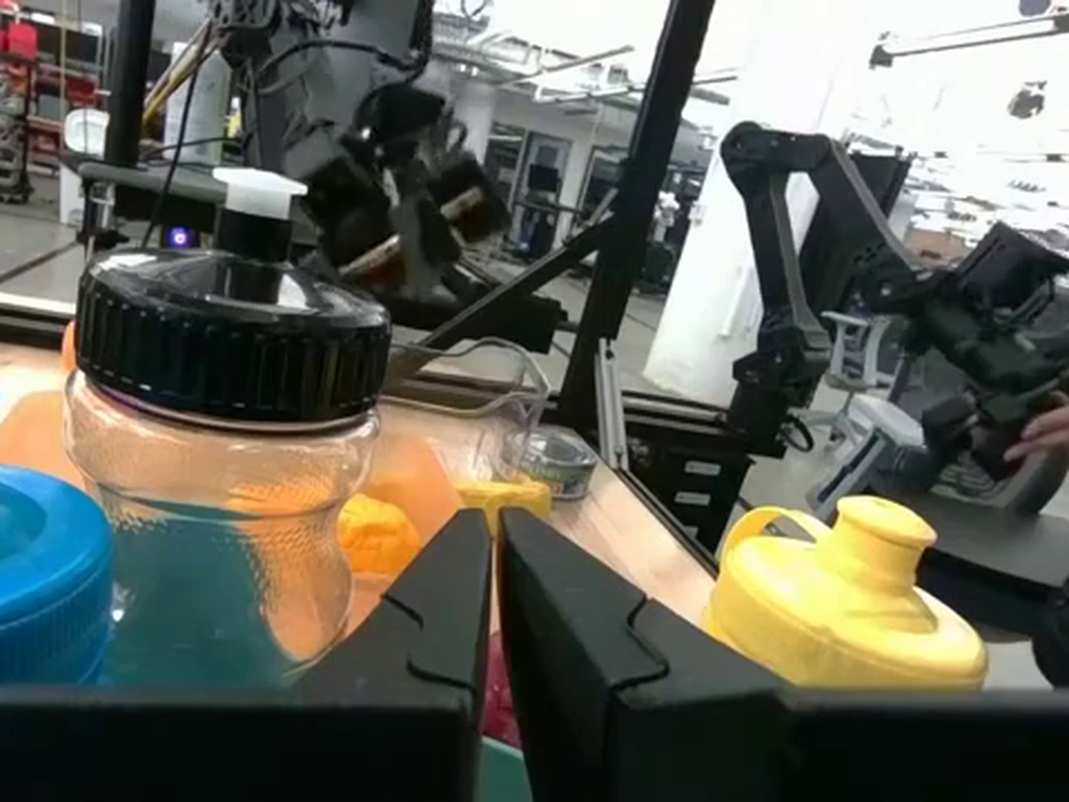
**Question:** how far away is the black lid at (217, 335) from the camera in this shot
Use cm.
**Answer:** 13.3 centimetres

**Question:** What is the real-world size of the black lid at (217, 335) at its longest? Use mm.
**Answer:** 61 millimetres

